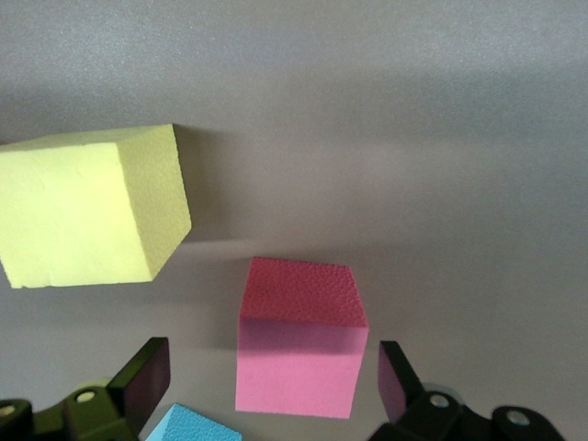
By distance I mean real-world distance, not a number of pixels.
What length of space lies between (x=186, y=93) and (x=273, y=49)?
49 mm

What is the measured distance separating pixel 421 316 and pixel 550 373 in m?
0.108

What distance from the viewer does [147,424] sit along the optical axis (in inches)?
10.62

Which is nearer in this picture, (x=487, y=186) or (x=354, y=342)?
(x=354, y=342)

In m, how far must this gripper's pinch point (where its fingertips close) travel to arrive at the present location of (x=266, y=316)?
0.020

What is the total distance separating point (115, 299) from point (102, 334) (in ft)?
0.103

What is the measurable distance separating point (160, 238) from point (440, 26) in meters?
0.165

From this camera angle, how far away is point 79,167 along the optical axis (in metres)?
0.134

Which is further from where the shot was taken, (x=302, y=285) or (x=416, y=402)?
(x=302, y=285)

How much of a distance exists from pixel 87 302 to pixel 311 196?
16.1cm

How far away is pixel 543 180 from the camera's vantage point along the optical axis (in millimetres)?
195

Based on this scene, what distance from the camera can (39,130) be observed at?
0.616ft

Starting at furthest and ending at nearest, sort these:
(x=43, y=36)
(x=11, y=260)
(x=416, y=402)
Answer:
(x=43, y=36) → (x=11, y=260) → (x=416, y=402)

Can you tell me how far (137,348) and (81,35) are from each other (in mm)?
191

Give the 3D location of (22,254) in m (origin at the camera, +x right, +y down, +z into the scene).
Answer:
(-0.115, 0.013, 0.148)

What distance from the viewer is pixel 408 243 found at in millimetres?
210

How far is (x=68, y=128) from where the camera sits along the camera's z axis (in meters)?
0.187

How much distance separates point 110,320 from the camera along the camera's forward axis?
0.234m

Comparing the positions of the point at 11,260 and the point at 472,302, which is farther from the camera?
the point at 472,302

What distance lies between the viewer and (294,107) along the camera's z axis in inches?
7.15

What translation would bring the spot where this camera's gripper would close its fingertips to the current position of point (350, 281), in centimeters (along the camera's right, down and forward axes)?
(4.1, -3.0, 3.7)

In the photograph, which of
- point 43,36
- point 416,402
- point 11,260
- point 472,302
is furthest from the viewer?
point 472,302

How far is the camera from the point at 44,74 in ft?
0.580

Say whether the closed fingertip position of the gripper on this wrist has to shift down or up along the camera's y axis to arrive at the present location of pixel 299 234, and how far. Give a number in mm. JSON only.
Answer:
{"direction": "up", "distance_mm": 56}

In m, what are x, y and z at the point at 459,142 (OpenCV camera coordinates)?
(0.086, -0.043, 0.188)

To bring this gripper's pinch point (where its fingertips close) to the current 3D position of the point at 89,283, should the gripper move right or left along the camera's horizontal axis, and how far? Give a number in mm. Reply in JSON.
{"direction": "left", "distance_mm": 80}

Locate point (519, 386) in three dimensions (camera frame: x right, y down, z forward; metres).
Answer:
(0.159, 0.116, 0.252)
